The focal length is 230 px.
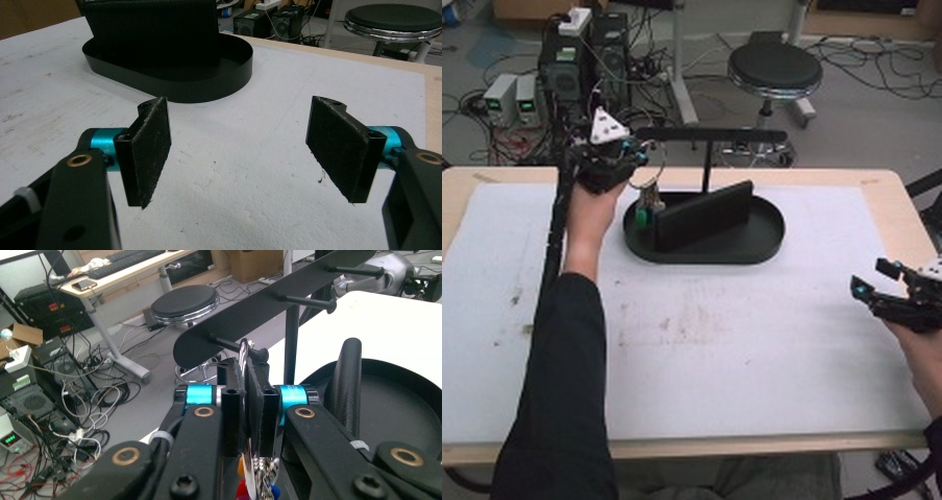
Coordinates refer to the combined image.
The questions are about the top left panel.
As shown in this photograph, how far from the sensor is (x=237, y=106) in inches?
10.28

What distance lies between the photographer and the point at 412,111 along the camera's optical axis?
0.763ft

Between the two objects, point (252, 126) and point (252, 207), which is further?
point (252, 126)

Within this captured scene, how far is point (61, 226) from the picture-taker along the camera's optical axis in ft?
0.162

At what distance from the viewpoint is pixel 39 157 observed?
21.8cm

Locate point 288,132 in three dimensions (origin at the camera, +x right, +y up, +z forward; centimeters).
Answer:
(6.6, -0.8, 22.1)

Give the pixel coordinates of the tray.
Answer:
[172, 85]

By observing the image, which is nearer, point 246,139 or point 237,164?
point 237,164

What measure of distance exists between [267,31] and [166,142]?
5.556 ft

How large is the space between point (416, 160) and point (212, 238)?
12.2cm

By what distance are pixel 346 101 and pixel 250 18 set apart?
54.28 inches

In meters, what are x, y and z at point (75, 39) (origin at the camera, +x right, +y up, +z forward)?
(-0.320, 0.187, 0.496)

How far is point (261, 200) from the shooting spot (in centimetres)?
16.7

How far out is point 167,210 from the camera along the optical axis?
16.6 cm

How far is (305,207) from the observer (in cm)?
16.0

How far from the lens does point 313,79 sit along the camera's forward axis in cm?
29.4

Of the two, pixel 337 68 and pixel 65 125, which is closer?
pixel 65 125

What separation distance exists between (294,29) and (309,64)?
1.546 m
